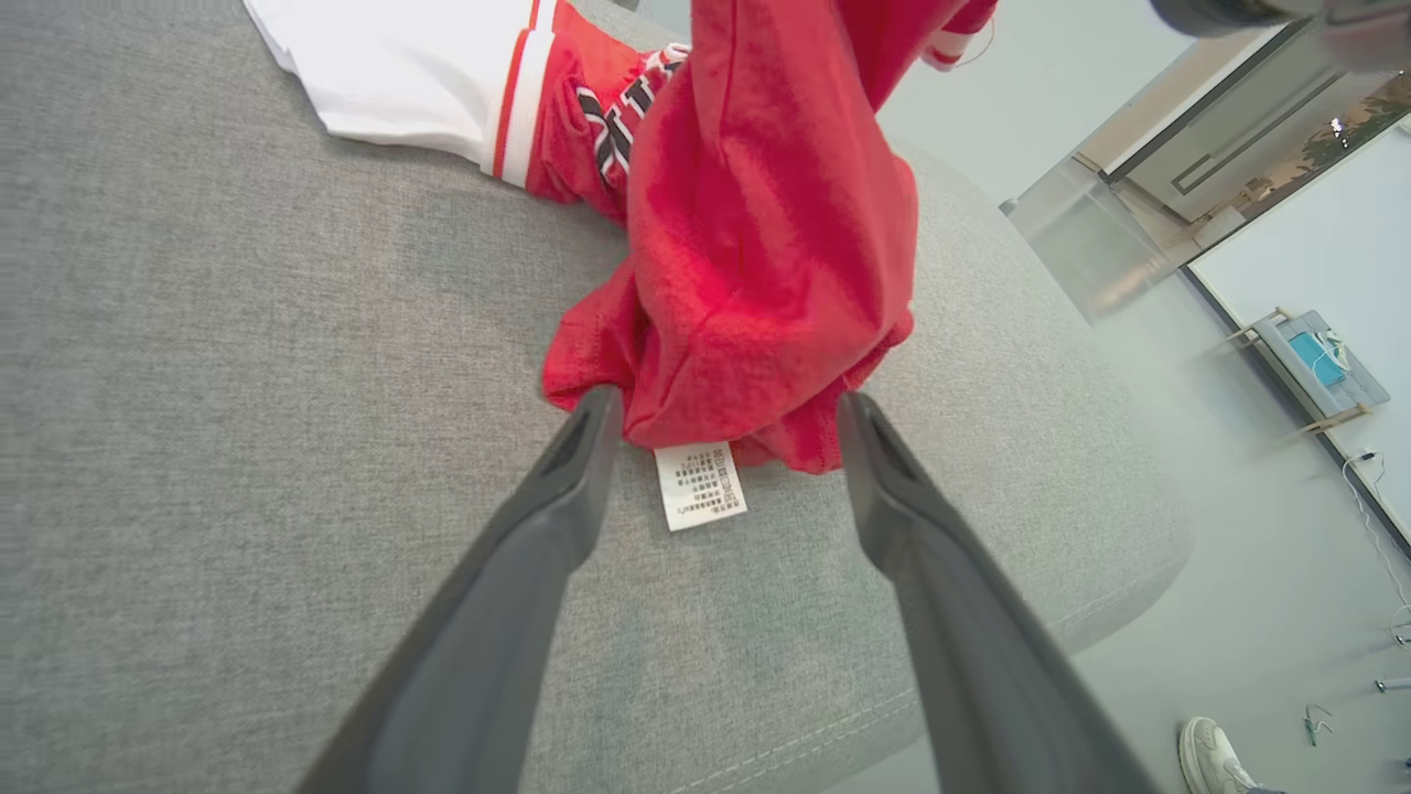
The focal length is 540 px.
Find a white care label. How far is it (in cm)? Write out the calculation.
Location: (702, 483)
Endpoints: (660, 492), (737, 474)
Span in the image = sqrt((737 - 660)**2 + (492 - 474)**2) = 79 px
True span ~ 2.6 cm
Distance from the camera = focal length * true span / span in the image = 540 * 2.6 / 79 = 17.8 cm
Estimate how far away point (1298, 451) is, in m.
2.359
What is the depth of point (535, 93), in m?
0.191
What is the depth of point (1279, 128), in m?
3.083
